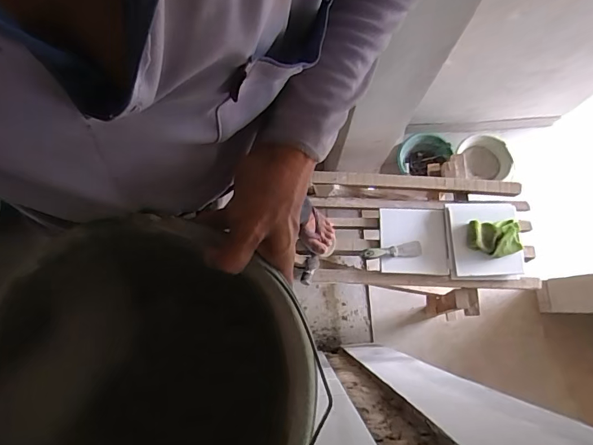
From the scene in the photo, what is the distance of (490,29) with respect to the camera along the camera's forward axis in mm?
1336

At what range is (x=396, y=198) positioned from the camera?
146.4cm

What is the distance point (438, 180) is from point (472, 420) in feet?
2.66

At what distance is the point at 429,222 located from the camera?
1.30 meters

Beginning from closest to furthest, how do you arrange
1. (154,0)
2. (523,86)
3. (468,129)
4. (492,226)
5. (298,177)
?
(154,0)
(298,177)
(492,226)
(523,86)
(468,129)

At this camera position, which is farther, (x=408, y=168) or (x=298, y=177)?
(x=408, y=168)

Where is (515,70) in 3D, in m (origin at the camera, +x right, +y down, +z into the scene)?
(0.755, -0.521, 1.512)

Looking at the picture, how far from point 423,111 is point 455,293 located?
688mm

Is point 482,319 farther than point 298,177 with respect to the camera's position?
Yes

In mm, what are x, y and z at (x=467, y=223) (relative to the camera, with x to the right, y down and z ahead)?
(492, 4, 1261)

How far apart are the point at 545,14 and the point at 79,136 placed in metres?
1.45

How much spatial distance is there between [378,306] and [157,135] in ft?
6.22

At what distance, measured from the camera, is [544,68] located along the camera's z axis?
60.24 inches

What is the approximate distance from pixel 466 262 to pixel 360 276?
0.982ft

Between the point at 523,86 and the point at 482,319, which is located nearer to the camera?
the point at 523,86

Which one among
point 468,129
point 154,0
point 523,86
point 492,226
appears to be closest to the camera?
point 154,0

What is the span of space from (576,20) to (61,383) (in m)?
1.58

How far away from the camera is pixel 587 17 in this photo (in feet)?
4.26

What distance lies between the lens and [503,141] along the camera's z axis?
1999mm

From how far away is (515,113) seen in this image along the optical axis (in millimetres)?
1827

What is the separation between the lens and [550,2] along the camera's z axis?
49.37 inches

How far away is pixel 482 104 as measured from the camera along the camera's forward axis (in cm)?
167.0

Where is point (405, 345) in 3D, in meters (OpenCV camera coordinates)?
(0.544, 0.611, 2.171)
